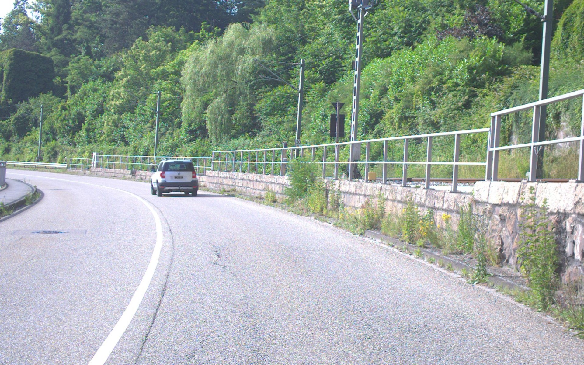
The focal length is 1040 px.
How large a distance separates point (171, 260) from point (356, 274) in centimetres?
344

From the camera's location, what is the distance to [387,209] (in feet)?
72.6

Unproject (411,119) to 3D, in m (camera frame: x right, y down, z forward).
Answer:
(6.48, -3.17, 55.49)

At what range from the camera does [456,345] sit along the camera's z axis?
8.87 metres

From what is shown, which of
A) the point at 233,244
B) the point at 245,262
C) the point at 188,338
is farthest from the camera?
the point at 233,244

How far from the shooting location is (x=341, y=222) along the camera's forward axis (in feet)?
81.5

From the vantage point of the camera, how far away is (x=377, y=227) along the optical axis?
2182 cm

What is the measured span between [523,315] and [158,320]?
3.68 m

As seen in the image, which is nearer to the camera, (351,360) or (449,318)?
(351,360)

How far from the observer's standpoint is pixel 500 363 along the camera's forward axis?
816cm

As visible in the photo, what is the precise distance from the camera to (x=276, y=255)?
17.1 meters

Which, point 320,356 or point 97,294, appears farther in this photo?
point 97,294

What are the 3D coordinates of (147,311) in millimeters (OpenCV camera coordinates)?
(-1476, 1365, 10804)

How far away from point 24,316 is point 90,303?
3.49ft

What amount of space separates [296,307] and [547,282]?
2610 millimetres

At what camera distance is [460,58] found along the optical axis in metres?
51.6

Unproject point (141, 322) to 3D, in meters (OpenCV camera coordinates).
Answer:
(-1.42, 1.37, 10.01)

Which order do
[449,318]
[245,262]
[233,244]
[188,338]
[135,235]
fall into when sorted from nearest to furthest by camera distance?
[188,338]
[449,318]
[245,262]
[233,244]
[135,235]

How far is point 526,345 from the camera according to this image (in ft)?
28.8

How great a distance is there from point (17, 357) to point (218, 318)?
2457mm

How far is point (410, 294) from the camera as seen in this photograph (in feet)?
39.8

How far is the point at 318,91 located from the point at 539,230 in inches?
2618

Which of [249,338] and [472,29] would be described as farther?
[472,29]
